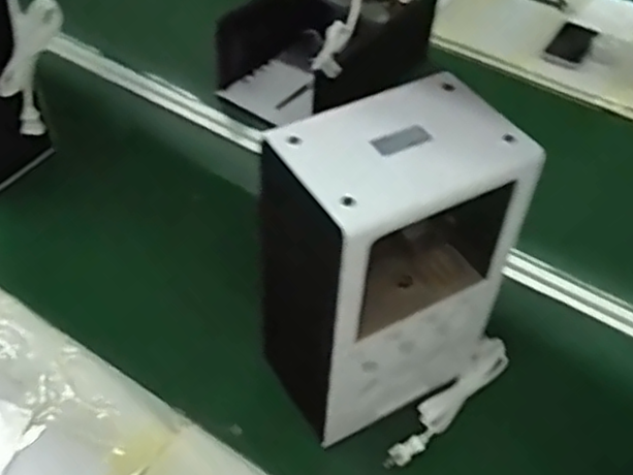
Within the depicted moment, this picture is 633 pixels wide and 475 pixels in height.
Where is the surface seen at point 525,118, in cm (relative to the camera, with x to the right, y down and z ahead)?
(36.7, -21.0, 126.6)

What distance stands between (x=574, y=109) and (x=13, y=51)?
89.1 centimetres

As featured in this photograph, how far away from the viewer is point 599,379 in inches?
35.05

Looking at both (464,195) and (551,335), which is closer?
(464,195)

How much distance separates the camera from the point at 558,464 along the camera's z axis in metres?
0.878

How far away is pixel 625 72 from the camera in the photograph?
126.9 cm

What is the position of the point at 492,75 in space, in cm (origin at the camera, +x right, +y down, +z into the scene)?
(31.5, -29.0, 129.2)

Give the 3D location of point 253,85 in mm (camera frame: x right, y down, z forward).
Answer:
(-106, -257, 1212)

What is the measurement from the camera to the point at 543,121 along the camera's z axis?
1.252 m

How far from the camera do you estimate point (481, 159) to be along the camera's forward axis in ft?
1.968

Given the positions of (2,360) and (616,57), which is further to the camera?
(616,57)

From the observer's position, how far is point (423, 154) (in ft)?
1.983

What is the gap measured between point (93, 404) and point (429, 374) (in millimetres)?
372

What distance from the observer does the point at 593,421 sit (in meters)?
0.878

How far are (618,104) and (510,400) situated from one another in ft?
1.938

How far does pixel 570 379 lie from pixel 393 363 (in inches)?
11.99

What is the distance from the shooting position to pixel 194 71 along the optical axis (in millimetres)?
1519

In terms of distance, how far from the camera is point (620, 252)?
1.176m

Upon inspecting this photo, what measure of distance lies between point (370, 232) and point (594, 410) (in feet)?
1.621

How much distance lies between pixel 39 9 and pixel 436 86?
515mm

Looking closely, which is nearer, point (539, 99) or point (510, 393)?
point (510, 393)

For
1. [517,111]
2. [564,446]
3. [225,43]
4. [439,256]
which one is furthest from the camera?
[517,111]

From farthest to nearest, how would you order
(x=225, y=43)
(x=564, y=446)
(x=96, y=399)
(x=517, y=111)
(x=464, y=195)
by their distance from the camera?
(x=517, y=111), (x=225, y=43), (x=564, y=446), (x=96, y=399), (x=464, y=195)
